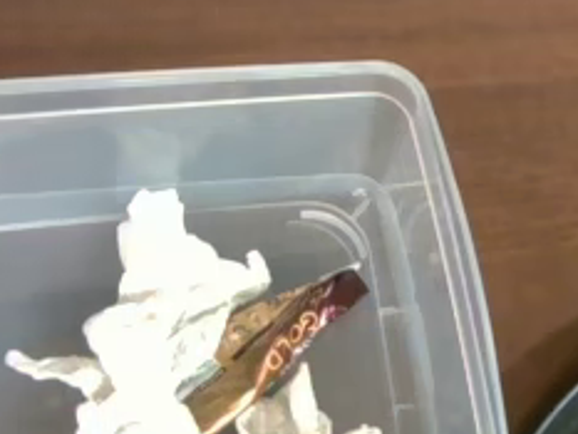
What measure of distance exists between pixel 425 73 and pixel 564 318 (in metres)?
0.159

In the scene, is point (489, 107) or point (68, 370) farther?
point (489, 107)

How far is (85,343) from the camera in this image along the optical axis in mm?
389

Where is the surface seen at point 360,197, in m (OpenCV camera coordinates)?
(0.038, -0.010, 0.414)

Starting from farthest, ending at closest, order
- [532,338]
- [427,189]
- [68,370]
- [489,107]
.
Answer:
[489,107], [532,338], [68,370], [427,189]

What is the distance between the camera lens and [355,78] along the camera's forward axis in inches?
13.14

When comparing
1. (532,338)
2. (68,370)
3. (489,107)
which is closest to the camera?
(68,370)

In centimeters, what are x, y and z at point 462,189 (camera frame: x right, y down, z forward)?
(9.3, -1.5, 42.4)

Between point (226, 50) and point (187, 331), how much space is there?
6.69 inches

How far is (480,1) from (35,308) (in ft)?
0.959

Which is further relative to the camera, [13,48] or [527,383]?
[13,48]

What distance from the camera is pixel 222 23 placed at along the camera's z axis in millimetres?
465

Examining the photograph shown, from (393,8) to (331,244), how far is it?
153 mm

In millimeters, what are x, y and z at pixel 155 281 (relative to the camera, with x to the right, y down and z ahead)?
(-56, 29, 373)

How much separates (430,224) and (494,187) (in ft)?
0.394

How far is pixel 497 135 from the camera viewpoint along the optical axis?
17.22 inches

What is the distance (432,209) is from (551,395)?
0.435 feet

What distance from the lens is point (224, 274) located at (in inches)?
14.68

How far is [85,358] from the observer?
386mm

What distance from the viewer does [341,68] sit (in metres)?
0.335

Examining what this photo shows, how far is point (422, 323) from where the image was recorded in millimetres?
370

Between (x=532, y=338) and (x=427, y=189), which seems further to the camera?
(x=532, y=338)

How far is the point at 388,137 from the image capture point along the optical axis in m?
0.357
